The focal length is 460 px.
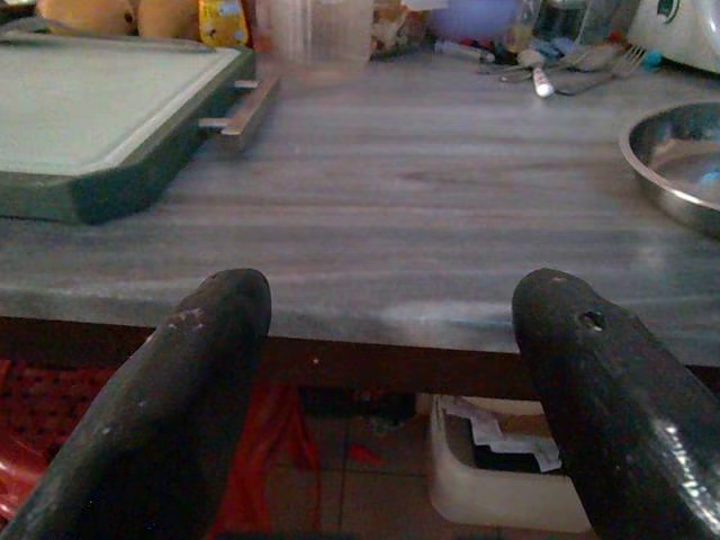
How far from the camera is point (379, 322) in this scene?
16.1cm

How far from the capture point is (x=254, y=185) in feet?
0.758

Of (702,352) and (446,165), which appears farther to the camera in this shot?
(446,165)

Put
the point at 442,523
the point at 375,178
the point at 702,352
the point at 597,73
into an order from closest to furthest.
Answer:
the point at 702,352 < the point at 375,178 < the point at 597,73 < the point at 442,523

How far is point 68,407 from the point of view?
0.408 m

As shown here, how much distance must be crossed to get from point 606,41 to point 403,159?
0.538 metres

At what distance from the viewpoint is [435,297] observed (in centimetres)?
16.9

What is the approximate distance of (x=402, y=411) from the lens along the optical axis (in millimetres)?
908

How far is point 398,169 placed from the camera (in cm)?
25.7

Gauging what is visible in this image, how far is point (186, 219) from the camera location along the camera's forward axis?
20.2cm

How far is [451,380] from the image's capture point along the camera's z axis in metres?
0.173

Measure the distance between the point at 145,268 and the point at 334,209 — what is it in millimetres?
86

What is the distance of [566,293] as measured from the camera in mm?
87

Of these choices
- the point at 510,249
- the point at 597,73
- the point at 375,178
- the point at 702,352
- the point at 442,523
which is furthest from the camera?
the point at 442,523

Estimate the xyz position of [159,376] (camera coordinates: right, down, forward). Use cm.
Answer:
(-2.8, 1.5, 6.3)

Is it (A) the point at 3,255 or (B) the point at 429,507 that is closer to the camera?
(A) the point at 3,255

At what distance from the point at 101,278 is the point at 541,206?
201 mm

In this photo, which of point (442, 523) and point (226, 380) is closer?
point (226, 380)

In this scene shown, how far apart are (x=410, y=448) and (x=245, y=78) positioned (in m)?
0.746

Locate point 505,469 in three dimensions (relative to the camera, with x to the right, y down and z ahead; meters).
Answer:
(0.201, 0.286, 0.644)

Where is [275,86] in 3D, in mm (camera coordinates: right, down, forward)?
(-68, -140, 349)

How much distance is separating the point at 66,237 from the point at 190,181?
0.209 feet

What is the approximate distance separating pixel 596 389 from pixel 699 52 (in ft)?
1.941
